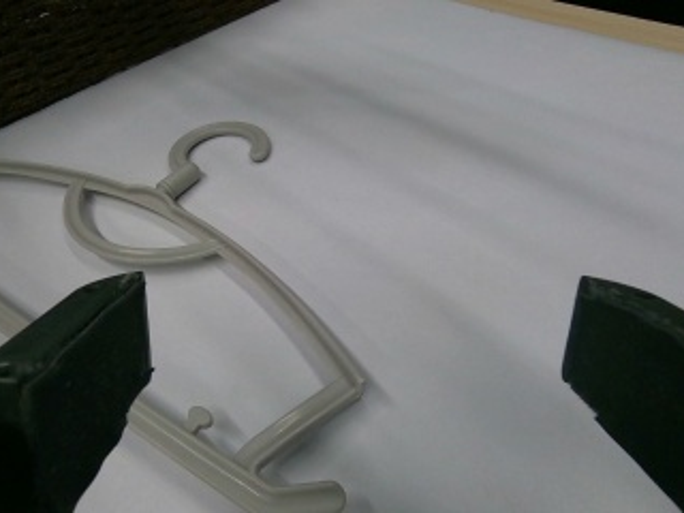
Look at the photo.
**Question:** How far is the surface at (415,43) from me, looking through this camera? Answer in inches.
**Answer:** 15.1 inches

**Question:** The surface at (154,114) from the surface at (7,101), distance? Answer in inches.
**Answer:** 4.4 inches

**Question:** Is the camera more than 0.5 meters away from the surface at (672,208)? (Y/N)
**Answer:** N

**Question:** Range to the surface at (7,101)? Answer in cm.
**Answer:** 32.7 centimeters

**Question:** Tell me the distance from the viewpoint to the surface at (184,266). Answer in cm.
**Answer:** 23.6 centimeters

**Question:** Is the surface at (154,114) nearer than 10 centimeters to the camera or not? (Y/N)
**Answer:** N

